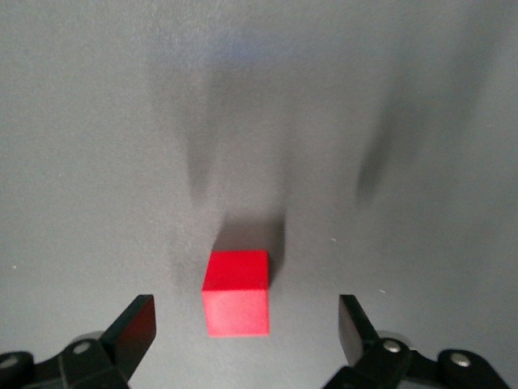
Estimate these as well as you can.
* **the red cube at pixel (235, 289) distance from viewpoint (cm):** 16
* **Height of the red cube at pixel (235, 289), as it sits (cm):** 3
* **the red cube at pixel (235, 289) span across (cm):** 3
